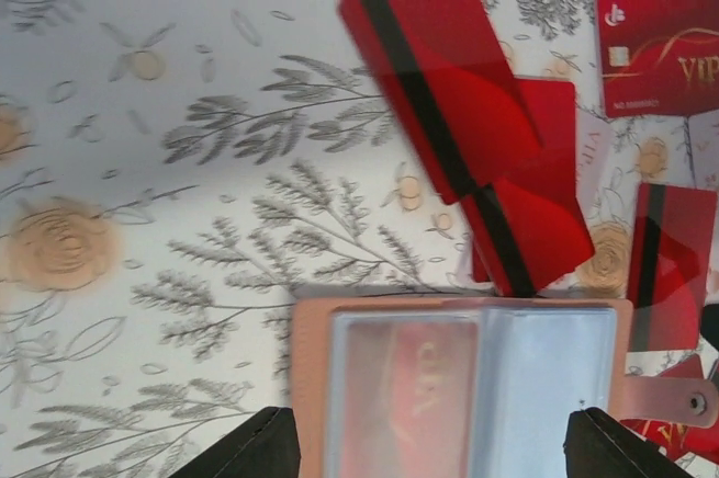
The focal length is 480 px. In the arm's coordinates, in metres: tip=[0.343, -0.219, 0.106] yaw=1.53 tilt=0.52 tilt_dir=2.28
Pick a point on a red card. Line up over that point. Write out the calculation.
Red card: pixel (425, 41)
Going straight down, the gripper lands at: (343, 335)
Gap right in the image ≈ 0.036 m
Gap up in the image ≈ 0.112 m
Image right, in the arm's axes = (cos(yaw), sin(yaw)) = (cos(1.53), sin(1.53)) = (0.041, 0.999)
Image up, in the arm's axes = (-sin(yaw), cos(yaw)) = (-0.999, 0.041)
Move = gap right * image right + gap up * image up = 0.036 * (0.041, 0.999) + 0.112 * (-0.999, 0.041) = (-0.110, 0.041) m
Target = tip + move = (0.343, -0.219) + (-0.110, 0.041) = (0.233, -0.178) m
Length of the move = sqrt((-0.110)^2 + 0.041^2) = 0.117 m
Lined up to begin with (within 0.02 m)? 0.117 >= 0.02, so no
